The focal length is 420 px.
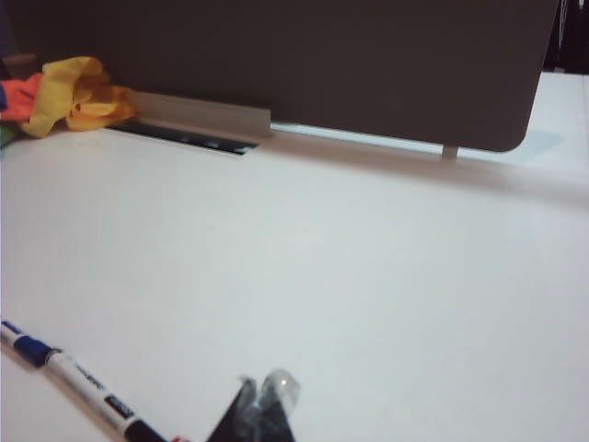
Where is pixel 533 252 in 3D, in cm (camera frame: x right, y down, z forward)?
(25.5, 3.6, 45.9)

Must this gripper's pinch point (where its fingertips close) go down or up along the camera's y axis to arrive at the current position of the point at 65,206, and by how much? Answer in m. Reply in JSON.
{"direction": "up", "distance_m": 0.055}

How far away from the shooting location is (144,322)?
0.38 metres

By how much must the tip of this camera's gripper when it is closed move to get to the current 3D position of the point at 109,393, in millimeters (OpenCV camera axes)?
(-130, 90, 211)

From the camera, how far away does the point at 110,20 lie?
86.6 centimetres

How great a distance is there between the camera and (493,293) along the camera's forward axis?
40.4cm

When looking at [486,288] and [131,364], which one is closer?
[131,364]

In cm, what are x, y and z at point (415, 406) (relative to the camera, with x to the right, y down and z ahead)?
(8.3, 13.4, 30.1)

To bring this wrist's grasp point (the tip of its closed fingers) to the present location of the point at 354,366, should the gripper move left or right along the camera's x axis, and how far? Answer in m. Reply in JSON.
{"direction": "right", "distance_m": 0.053}

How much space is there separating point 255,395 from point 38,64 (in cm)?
112.0

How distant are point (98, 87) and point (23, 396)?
2.576 ft

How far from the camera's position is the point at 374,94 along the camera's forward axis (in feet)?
2.25

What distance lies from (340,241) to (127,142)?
1.711 feet

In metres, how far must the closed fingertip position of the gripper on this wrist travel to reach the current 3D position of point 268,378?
0.25

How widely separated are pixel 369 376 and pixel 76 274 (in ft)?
1.06

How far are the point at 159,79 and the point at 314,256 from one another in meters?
0.62

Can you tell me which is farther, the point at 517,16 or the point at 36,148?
the point at 36,148

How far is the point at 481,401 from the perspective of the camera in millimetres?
303

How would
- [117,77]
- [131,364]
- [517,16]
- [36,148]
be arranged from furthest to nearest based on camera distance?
[117,77], [36,148], [517,16], [131,364]

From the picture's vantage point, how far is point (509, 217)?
52.2cm

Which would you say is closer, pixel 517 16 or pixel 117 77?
pixel 517 16

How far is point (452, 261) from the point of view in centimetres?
44.9

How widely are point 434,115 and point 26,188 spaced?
2.099 ft

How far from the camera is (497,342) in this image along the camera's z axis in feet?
1.15

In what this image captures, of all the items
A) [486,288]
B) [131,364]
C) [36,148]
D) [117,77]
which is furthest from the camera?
[117,77]

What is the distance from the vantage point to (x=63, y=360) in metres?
0.33

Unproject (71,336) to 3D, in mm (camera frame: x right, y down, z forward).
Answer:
(-201, 103, 370)
